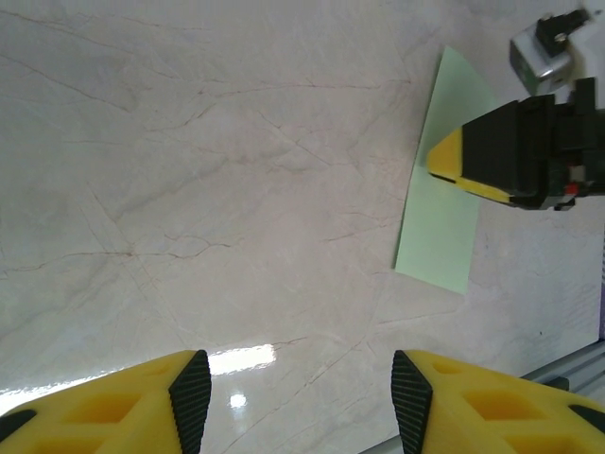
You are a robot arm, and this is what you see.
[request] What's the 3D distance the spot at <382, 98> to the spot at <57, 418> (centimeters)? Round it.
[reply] The Euclidean distance from the spot at <382, 98> to the spot at <57, 418> measures 26 centimeters.
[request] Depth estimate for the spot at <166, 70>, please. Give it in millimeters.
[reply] Looking through the camera, the spot at <166, 70> is about 181 millimeters away.
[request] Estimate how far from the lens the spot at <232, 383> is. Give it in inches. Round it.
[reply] The spot at <232, 383> lies at roughly 8 inches from the camera.
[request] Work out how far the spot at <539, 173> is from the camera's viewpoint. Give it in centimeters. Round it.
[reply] The spot at <539, 173> appears at a camera distance of 24 centimeters.
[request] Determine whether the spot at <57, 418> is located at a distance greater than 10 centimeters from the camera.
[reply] No
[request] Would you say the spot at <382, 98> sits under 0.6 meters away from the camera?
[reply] Yes
